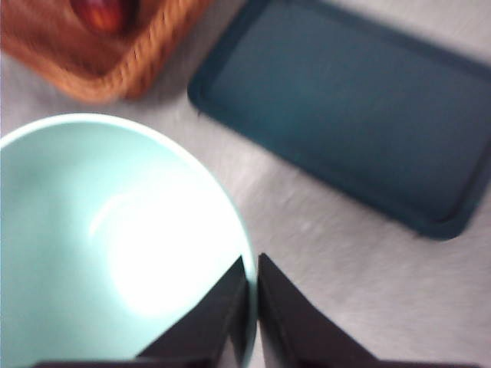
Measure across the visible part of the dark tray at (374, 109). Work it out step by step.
Physical size ≈ 15.4 cm
Opposite edges: (316, 176), (395, 30)
Size in the image = √((395 − 316)² + (176 − 30)²) = 166 px
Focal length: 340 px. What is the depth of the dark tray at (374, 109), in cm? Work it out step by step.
Depth = focal length × physical size ÷ size in the image = 340 × 15.4 ÷ 166 = 31.5 cm
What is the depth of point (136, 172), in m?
0.148
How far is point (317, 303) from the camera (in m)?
0.268
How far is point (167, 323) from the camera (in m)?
0.154
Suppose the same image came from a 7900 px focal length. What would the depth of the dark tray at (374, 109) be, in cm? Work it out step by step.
Depth = focal length × physical size ÷ size in the image = 7900 × 15.4 ÷ 166 = 732.9 cm
